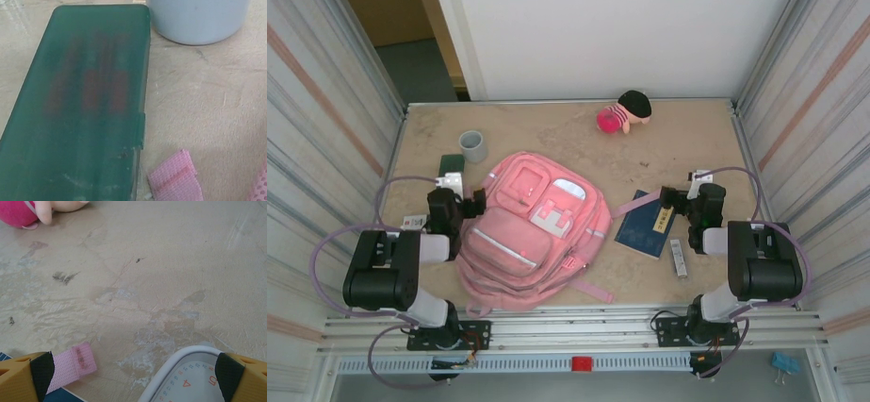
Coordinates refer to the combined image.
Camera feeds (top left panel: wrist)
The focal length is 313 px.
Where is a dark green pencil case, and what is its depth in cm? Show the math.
Pixel: (76, 126)
Opposite edges: (0, 140), (139, 156)
Size in the image = √((139 - 0)² + (156 - 140)²) = 140 px
True size ≈ 6.7 cm
Depth = focal length × true size / size in the image = 313 × 6.7 / 140 = 15.0 cm
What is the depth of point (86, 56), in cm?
18.1
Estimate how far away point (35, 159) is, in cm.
14.2
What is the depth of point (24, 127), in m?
0.152
